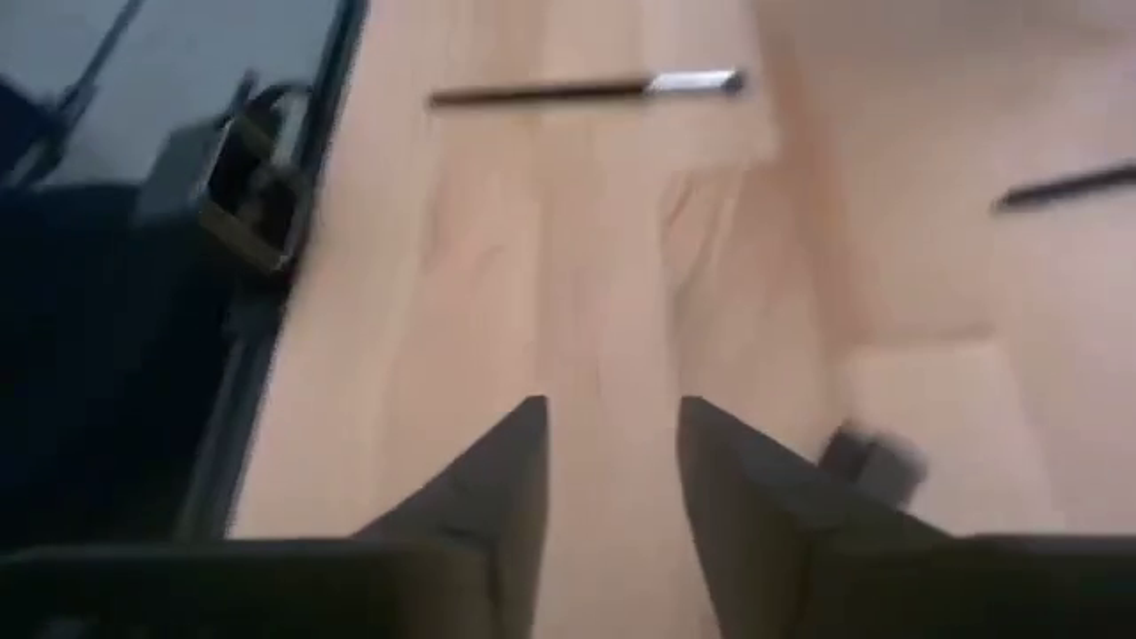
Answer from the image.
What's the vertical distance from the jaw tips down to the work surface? The tips are 2.6 inches up.
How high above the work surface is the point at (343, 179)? Its height is 0.0 inches.
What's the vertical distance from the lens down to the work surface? It's 6.8 inches up.
